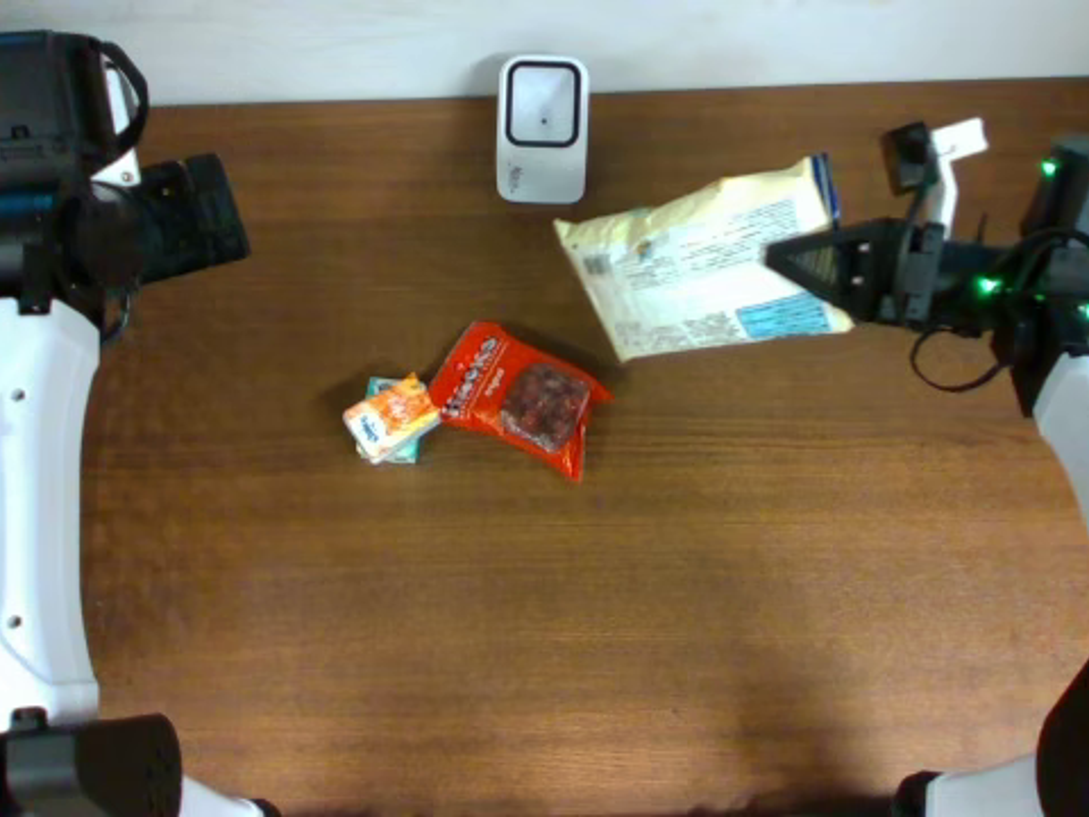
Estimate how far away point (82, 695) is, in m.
0.428
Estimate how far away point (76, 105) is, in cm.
51.2
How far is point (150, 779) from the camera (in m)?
0.463
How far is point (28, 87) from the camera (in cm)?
48.8
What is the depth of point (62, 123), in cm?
49.9
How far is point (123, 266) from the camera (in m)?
0.503
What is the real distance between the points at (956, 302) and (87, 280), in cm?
50.7
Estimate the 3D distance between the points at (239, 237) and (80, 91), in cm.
15.2
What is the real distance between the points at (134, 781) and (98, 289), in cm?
22.3
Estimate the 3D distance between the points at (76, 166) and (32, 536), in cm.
18.5
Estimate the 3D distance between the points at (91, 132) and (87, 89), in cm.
2.1
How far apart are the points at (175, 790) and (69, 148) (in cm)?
31.0
